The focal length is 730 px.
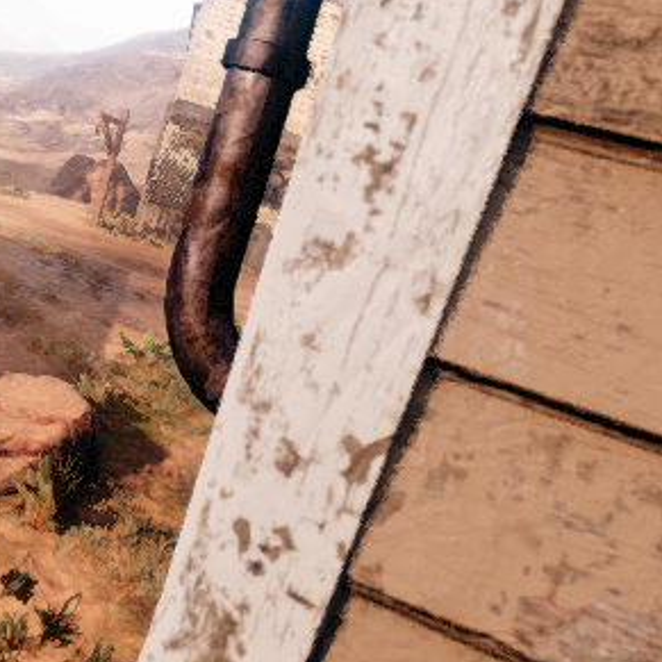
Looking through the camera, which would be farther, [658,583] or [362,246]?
[658,583]

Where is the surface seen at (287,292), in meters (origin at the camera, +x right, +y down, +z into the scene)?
(-0.04, -0.04, 0.64)

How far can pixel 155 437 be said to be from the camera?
6.80m

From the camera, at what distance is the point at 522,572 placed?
674 mm

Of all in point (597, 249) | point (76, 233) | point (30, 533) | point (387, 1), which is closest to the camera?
point (387, 1)

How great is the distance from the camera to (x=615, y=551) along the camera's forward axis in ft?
2.19

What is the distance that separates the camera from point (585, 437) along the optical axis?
2.18 feet

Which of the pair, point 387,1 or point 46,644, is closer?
point 387,1

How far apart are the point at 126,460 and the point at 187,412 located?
5.50 ft

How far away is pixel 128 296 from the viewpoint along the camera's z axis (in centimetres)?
1231

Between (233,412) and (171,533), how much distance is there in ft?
15.7

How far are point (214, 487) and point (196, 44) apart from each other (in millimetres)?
22618

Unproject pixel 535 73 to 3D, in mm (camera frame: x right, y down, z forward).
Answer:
(160, -211, 611)

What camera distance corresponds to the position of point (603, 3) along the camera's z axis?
23.8 inches

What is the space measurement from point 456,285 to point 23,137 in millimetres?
53373

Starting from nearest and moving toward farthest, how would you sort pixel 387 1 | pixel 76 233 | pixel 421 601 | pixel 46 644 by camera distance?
pixel 387 1 < pixel 421 601 < pixel 46 644 < pixel 76 233

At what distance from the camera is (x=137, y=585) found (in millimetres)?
4562

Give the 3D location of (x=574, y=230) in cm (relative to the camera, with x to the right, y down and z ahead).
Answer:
(19, -9, 64)

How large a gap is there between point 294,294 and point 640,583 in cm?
35

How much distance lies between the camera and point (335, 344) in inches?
25.1

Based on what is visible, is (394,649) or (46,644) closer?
(394,649)

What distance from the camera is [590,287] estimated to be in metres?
0.64

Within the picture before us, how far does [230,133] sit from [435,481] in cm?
112
